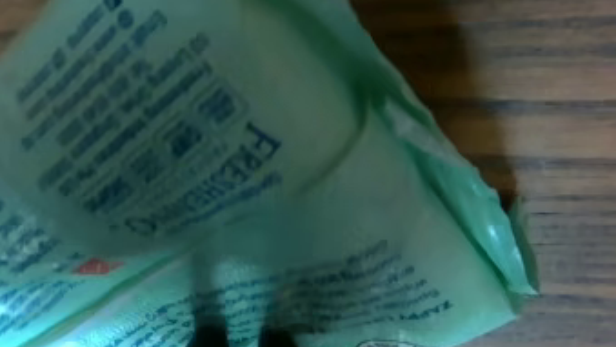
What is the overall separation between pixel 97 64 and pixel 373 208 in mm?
39

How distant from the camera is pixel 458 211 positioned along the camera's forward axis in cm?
8.5

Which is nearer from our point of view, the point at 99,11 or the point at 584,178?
the point at 99,11

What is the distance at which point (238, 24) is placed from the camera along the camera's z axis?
6.7cm

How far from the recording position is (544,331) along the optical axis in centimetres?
11.2

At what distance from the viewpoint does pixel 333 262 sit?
0.082 metres

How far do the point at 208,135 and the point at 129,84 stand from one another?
0.011 meters

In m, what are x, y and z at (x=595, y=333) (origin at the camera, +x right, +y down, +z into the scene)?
(0.051, 0.028, 0.112)

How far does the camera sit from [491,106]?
8.6 centimetres

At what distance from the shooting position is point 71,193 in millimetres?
75

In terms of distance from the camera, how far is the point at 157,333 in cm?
9.0

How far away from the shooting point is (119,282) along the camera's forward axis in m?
0.084

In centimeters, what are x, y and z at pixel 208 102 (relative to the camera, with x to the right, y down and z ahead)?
(-1.2, -0.8, 6.9)

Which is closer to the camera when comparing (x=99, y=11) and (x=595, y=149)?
(x=99, y=11)

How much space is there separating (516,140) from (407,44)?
0.074ft

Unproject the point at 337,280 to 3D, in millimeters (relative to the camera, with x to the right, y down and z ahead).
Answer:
(4, 15, 84)

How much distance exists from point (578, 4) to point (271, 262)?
52 millimetres

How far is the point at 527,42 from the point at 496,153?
1.8 centimetres

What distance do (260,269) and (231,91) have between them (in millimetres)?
27

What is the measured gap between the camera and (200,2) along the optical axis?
6.5 centimetres
